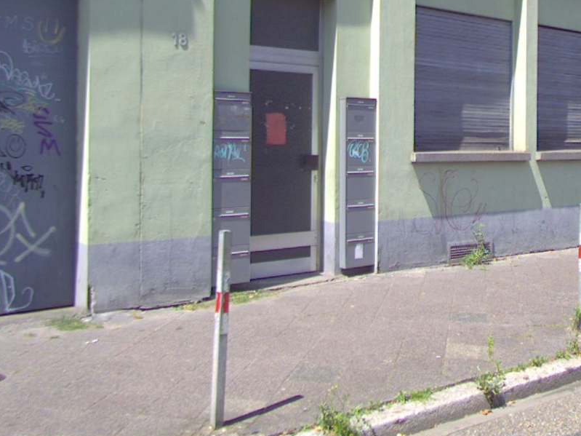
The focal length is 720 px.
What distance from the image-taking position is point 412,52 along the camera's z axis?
744 centimetres

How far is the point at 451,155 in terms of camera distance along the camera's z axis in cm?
772

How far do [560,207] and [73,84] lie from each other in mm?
5949

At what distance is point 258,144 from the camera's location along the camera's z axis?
7.00 m

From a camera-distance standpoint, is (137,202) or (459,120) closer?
(137,202)

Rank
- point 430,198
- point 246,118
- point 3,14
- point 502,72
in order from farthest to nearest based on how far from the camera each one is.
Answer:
point 502,72 → point 430,198 → point 246,118 → point 3,14

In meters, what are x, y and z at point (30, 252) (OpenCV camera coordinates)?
(-1.98, 0.23, 6.06)

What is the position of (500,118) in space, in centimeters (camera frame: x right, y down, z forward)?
(257, -116, 853)

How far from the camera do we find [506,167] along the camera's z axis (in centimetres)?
834

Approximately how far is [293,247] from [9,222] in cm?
261

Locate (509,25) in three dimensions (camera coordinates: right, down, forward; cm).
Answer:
(269, -227, 846)

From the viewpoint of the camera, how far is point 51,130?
6.03 m

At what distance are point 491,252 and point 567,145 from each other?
206 centimetres

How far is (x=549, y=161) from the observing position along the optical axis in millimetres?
8726

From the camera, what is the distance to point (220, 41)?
21.3ft

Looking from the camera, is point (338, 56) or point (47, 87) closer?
point (47, 87)

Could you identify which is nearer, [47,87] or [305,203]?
[47,87]

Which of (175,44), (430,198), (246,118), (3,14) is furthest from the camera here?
(430,198)

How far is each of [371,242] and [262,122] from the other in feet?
5.33

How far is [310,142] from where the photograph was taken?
7320 millimetres

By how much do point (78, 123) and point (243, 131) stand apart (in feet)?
4.41

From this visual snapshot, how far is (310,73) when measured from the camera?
24.0 ft

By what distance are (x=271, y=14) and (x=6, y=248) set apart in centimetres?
302
